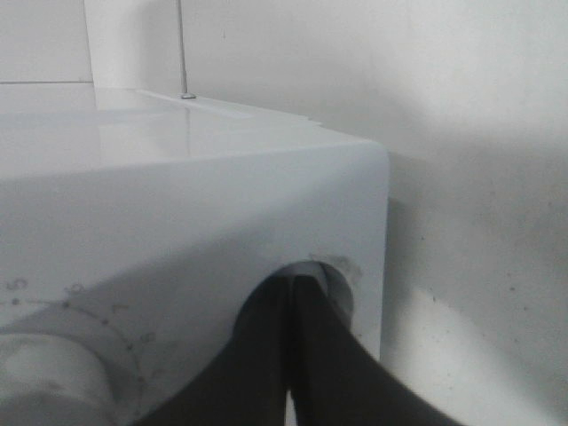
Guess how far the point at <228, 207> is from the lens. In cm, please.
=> 9.6 centimetres.
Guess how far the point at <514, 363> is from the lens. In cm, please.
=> 11.1 centimetres.
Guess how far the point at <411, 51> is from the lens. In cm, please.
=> 12.9 centimetres.
